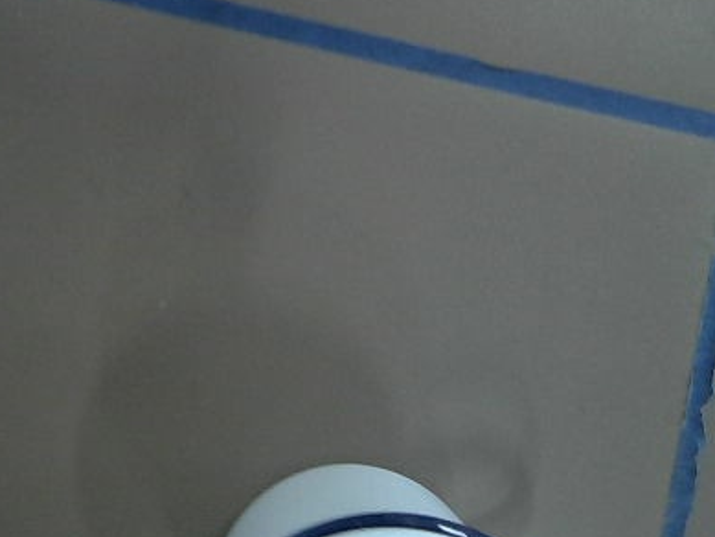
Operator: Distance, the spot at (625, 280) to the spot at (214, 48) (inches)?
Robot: 7 in.
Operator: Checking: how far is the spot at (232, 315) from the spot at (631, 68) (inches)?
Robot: 7 in.
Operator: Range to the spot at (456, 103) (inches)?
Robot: 12 in.
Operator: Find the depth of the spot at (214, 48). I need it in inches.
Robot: 12 in.
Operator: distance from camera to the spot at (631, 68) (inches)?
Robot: 13 in.
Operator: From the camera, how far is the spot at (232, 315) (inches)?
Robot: 12 in.
